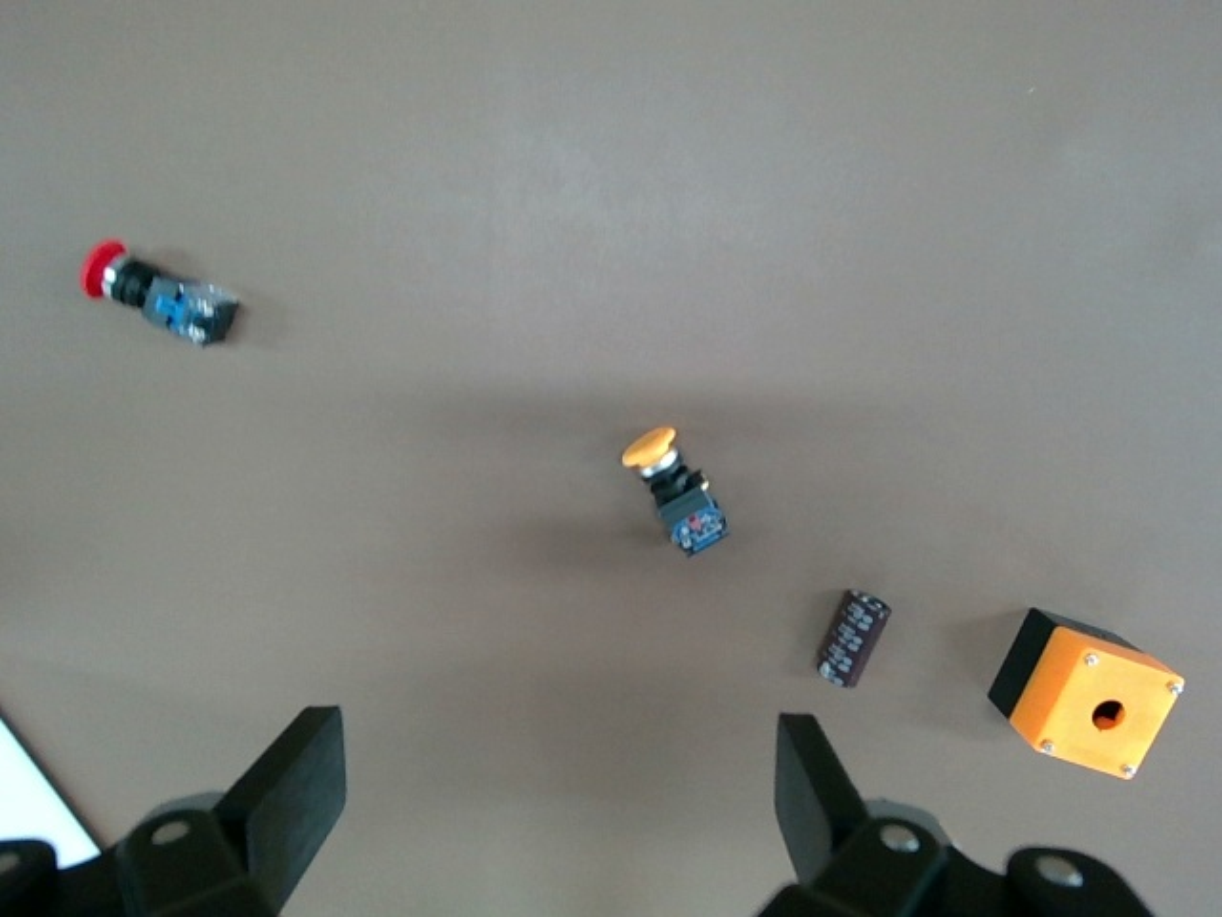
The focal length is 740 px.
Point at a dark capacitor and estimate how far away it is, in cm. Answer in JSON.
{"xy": [854, 635], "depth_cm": 50.0}
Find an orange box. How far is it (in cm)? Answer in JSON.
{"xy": [1085, 692], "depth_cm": 46.9}
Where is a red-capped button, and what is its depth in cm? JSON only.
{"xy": [153, 293], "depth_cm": 43.8}
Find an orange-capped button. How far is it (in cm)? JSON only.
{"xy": [674, 488], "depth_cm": 47.6}
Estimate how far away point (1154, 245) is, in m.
0.466
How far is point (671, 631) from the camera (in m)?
0.525
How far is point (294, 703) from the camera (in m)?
0.537
